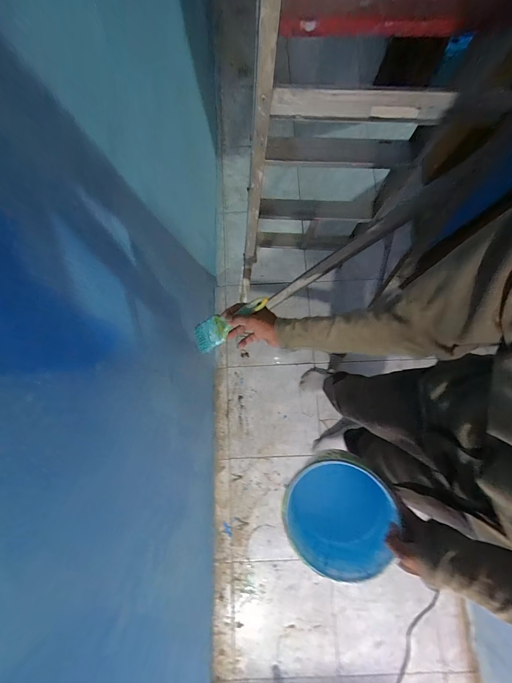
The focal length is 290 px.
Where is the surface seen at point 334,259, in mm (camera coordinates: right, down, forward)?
(178, -186, 662)

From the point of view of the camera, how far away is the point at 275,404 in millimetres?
1320

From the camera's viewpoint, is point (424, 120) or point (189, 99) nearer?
point (424, 120)

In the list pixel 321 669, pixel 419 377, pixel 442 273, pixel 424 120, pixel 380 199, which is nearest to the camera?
pixel 442 273

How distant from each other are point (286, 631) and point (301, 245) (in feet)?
5.05

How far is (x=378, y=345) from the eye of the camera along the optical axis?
18.24 inches

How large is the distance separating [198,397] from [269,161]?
3.073 ft

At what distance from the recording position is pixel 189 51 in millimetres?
1087

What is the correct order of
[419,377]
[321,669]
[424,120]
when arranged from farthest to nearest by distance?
[321,669], [419,377], [424,120]

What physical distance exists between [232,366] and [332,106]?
1081mm

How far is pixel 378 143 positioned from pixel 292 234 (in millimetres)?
550

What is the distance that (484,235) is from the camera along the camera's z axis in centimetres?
26.1

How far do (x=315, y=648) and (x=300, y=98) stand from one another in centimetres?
168.5

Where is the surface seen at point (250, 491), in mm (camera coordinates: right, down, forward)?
(-23, 632, 1234)

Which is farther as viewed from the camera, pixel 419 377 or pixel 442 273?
pixel 419 377

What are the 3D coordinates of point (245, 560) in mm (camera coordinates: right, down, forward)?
(-42, 887, 1184)

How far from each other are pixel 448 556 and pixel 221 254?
132.6 cm

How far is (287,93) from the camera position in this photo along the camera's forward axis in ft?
1.19

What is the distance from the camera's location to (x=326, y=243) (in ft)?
3.97

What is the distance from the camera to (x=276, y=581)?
1179 millimetres

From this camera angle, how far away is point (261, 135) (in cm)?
40.8

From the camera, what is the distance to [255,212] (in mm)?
551

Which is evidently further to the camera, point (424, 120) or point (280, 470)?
point (280, 470)
